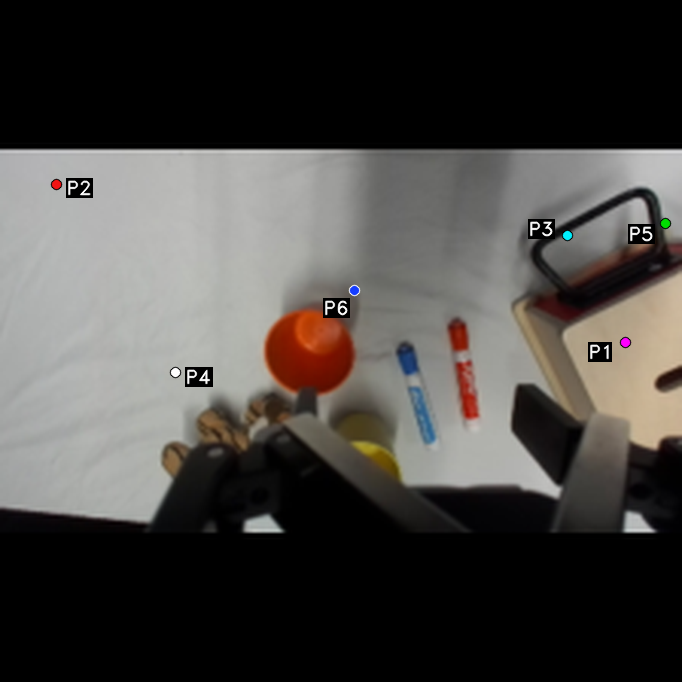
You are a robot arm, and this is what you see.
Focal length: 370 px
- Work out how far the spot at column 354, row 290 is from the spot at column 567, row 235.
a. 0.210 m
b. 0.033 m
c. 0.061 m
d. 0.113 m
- a.
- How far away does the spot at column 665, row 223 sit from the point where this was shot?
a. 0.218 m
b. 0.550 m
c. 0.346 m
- c.
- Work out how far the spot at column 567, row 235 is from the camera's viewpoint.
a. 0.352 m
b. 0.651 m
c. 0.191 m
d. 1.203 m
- a.
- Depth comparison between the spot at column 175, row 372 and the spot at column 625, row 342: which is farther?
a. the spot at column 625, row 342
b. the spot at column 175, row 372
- b.
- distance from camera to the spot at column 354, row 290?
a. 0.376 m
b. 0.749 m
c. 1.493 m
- a.
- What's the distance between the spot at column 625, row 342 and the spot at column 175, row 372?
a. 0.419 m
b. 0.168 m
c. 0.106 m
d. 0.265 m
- a.
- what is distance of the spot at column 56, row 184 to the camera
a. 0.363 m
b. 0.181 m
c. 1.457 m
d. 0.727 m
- a.
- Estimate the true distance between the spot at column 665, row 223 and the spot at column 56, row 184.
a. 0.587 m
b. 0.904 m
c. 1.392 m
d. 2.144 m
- a.
